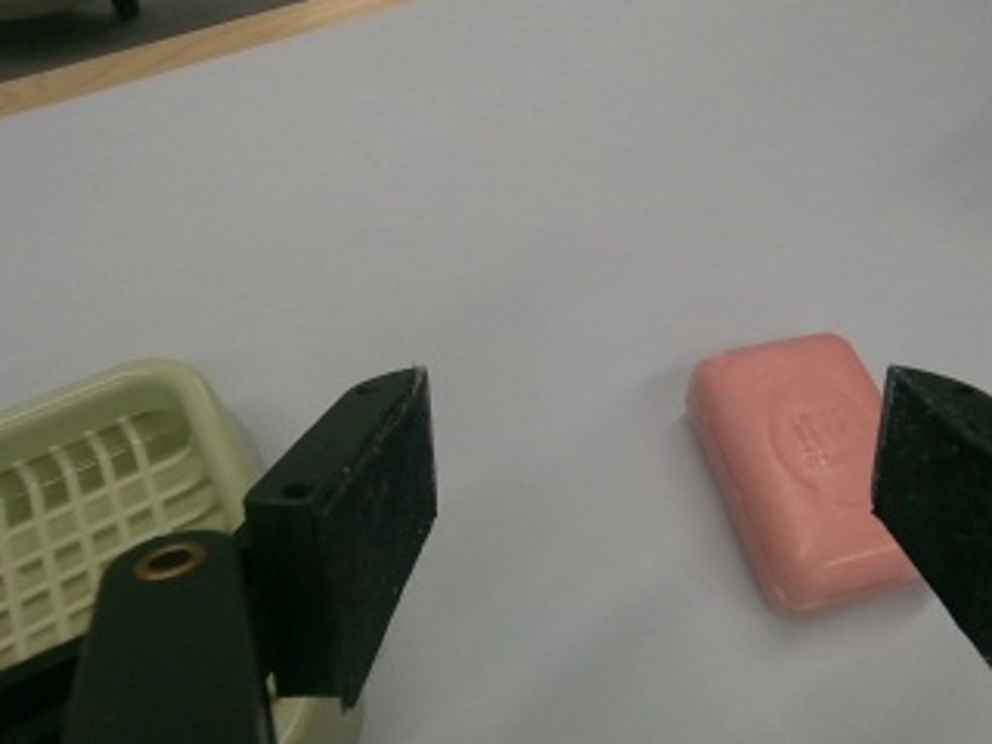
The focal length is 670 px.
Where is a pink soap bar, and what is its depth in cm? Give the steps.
Position in the image: (785, 398)
Endpoints: (766, 344), (841, 600)
Span in pixels = sqrt((841 - 766)^2 + (600 - 344)^2) = 267 px
Real span ≈ 7.4 cm
Depth = focal length * real span / span in pixels = 670 * 7.4 / 267 = 18.6 cm
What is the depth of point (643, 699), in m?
0.169
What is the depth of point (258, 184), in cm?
28.1
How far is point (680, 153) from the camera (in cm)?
30.3
